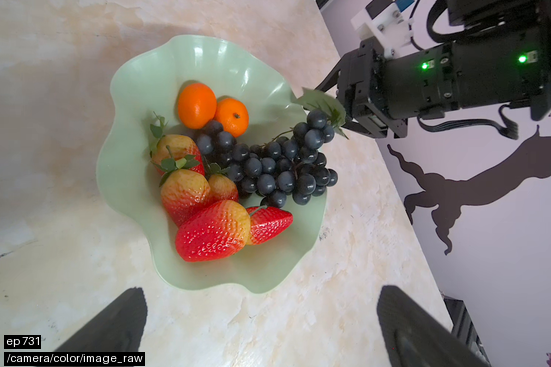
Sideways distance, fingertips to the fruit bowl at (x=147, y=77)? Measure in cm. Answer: left by 9.0
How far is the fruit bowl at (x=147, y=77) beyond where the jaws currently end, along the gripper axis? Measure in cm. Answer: 15.1
